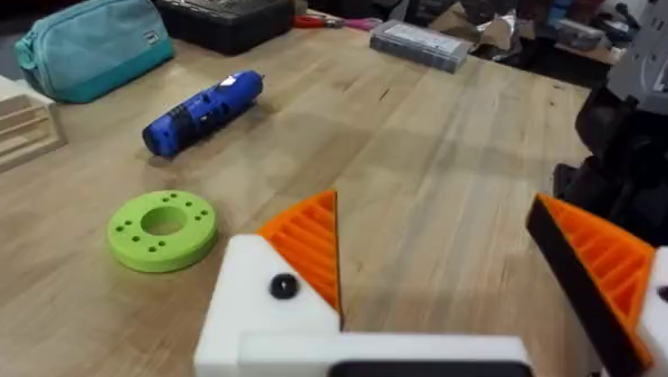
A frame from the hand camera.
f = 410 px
The surface at x=115, y=267 lies at roughly 13 inches from the camera.
Along the camera's viewing axis, the blue screwdriver at x=202, y=113 is 19 inches out.
The surface at x=402, y=311 is at a depth of 13 inches.
